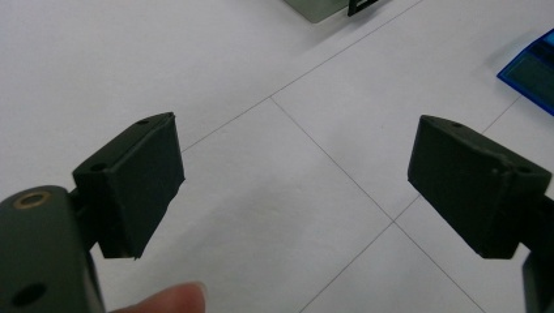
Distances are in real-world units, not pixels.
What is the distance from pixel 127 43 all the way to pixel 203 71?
0.055 m

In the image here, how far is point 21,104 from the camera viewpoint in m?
0.154

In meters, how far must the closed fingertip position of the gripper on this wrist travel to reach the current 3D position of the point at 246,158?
0.042

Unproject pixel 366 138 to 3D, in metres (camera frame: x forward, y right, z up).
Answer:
(0.152, 0.048, 0.010)

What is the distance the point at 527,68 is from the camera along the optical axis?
16.0cm

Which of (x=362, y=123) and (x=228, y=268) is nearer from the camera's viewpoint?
(x=228, y=268)

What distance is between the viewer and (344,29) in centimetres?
19.0

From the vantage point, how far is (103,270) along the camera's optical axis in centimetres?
11.8

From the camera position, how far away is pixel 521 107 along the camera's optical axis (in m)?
0.165

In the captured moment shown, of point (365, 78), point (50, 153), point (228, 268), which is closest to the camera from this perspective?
point (228, 268)

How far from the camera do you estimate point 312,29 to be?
189mm

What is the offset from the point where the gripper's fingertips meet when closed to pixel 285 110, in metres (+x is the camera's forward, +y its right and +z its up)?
(0.051, 0.000, 0.021)

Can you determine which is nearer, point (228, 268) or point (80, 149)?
point (228, 268)

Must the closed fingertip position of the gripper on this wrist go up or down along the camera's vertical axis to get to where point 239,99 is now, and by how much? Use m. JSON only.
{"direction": "up", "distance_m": 0.028}

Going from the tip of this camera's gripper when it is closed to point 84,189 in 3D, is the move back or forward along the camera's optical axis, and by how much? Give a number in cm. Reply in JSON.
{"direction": "back", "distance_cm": 4.3}

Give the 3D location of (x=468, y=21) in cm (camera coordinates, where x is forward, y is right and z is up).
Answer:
(19.8, 13.5, 9.6)

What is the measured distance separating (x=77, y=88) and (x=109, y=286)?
113 mm

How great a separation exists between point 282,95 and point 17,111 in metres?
0.144

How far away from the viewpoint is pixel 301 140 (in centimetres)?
15.0

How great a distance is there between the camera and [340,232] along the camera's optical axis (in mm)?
129

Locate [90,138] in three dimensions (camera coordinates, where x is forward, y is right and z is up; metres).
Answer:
(0.147, -0.097, 0.009)

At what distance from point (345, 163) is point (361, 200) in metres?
0.020

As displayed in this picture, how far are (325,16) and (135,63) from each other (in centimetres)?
12.8

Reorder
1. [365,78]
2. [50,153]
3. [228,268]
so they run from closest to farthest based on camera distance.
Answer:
1. [228,268]
2. [50,153]
3. [365,78]

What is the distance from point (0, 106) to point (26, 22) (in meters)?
0.068

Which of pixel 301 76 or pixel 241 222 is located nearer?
pixel 241 222

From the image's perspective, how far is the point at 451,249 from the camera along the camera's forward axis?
0.127 m
